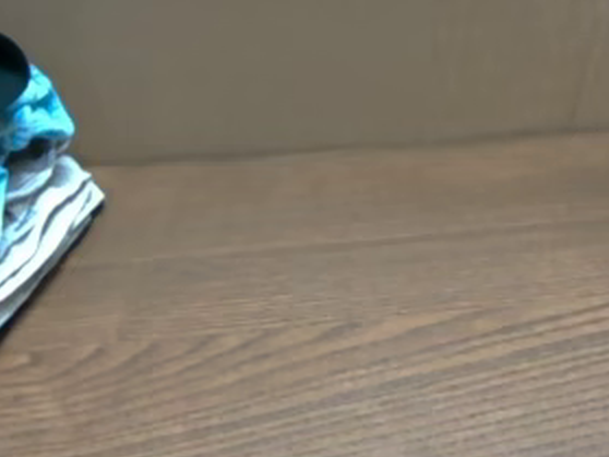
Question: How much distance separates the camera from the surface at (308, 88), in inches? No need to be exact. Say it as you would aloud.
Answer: Twenty-four inches

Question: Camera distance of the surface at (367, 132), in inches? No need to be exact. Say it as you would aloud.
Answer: Twenty-five inches

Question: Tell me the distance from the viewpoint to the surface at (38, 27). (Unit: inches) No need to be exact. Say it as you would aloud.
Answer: Twenty-one inches

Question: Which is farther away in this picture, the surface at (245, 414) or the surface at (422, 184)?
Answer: The surface at (422, 184)

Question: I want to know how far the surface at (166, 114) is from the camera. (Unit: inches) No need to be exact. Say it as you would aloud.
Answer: Twenty-four inches

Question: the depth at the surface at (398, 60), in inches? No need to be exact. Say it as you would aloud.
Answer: Twenty-four inches

